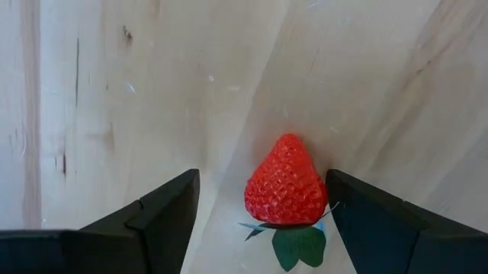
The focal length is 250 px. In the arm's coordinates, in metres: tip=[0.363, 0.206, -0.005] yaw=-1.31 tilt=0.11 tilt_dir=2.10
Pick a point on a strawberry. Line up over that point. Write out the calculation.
Strawberry: at (284, 183)
Spot straight below the gripper: (268, 182)
Error right in the picture ≈ 0.006 m
Error up in the picture ≈ 0.012 m
Picture right, in the arm's axes = (cos(yaw), sin(yaw)) = (cos(-1.31), sin(-1.31)) = (0.258, -0.966)
Picture up, in the arm's axes = (-sin(yaw), cos(yaw)) = (0.966, 0.258)
Move = error right * picture right + error up * picture up = 0.006 * (0.258, -0.966) + 0.012 * (0.966, 0.258) = (0.013, -0.003) m
New position = tip + move = (0.363, 0.206) + (0.013, -0.003) = (0.376, 0.203) m
Length of the move = sqrt(0.013^2 + (-0.003)^2) = 0.013 m
Lined up to begin with (within 0.02 m)? 0.013 < 0.02, so yes
